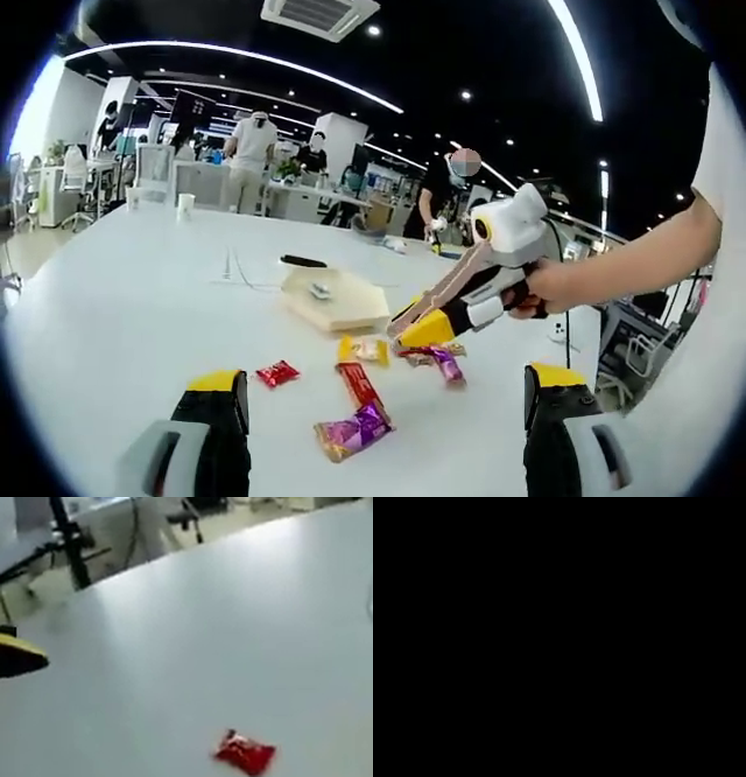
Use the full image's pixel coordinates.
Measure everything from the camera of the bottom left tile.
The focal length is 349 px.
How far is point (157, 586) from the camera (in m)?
0.579
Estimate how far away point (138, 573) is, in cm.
65.1
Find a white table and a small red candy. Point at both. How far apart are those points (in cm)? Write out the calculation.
White table: at (244, 638), depth ≈ 40.9 cm
Small red candy: at (245, 751), depth ≈ 26.6 cm
Offset across the image ≈ 9.9 cm
Depth offset = 40.9 - 26.6 = 14.3 cm
Total distance = √(offset across the image² + depth offset²) = √(9.9² + 14.3²) = 17.4 cm
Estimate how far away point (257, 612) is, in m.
0.451
